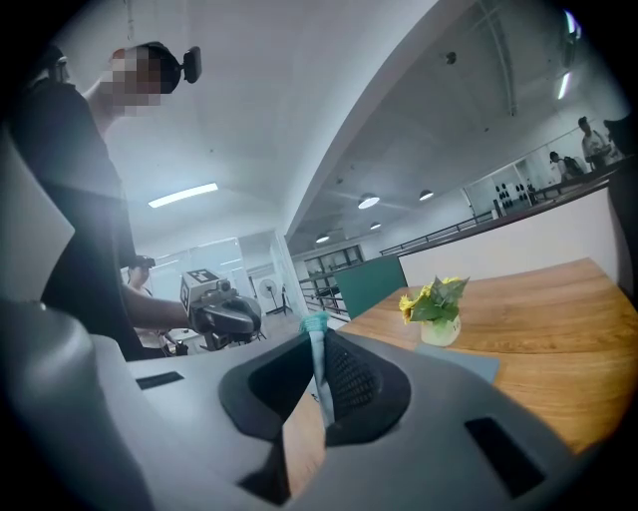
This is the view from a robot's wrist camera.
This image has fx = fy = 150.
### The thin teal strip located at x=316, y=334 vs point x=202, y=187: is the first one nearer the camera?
yes

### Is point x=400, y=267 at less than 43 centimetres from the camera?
no

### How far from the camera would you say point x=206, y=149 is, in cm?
Looks like 177.3 centimetres.

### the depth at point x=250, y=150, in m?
Maybe 2.155 metres.

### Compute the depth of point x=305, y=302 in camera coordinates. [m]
Roughly 3.523 metres from the viewpoint.

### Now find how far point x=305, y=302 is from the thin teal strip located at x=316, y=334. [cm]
About 359.6 centimetres.

